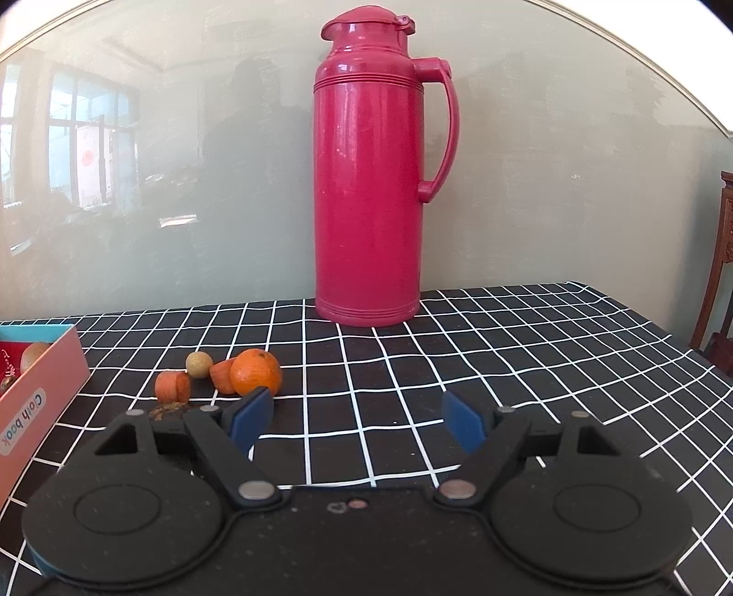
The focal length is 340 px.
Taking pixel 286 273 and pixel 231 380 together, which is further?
pixel 286 273

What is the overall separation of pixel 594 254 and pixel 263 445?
66.9cm

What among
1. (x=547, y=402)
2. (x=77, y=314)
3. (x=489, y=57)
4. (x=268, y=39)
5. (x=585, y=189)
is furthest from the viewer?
(x=585, y=189)

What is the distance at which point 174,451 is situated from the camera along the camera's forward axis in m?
0.078

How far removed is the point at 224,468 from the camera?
0.061 m

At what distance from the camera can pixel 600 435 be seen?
70mm

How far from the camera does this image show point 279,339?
0.367 m

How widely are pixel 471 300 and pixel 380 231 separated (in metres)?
0.186

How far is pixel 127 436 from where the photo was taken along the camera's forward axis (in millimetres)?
72

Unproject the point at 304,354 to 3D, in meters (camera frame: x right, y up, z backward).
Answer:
(-0.055, -0.043, -0.339)

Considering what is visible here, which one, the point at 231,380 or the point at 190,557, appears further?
the point at 231,380

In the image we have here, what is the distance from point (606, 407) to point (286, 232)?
444mm

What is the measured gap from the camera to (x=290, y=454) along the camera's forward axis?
8.43 inches

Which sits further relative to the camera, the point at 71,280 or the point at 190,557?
the point at 71,280

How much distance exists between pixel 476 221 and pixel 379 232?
220 mm

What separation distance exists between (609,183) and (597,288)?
0.730 feet

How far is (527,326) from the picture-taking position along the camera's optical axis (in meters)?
0.392

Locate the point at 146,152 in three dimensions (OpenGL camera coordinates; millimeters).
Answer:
(-310, 231, -386)

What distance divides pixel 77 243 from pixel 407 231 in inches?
20.33

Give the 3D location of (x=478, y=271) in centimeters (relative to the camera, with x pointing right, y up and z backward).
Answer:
(19.6, 6.5, -53.4)

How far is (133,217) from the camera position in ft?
1.367

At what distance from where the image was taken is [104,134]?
356 millimetres

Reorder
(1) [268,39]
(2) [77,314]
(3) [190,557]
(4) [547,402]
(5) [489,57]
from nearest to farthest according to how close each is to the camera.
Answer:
(3) [190,557] → (4) [547,402] → (1) [268,39] → (5) [489,57] → (2) [77,314]
